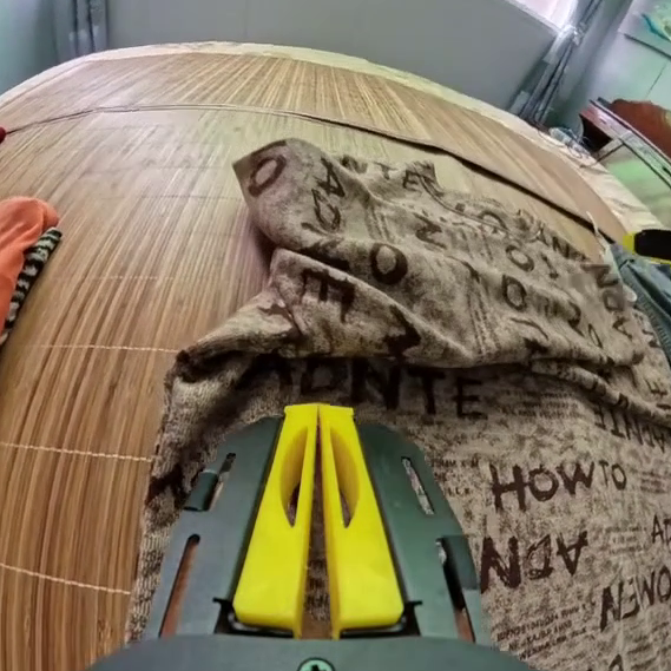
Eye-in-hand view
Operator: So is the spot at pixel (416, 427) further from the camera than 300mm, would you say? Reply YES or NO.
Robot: NO
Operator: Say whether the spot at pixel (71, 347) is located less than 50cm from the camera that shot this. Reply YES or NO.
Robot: YES
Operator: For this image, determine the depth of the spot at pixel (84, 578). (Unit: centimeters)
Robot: Approximately 12.1cm.
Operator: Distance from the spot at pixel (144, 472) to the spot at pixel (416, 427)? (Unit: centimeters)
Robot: About 19.4cm.
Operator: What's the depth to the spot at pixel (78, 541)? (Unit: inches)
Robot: The depth is 5.2in.
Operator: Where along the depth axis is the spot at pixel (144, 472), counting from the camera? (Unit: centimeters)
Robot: About 17.3cm.
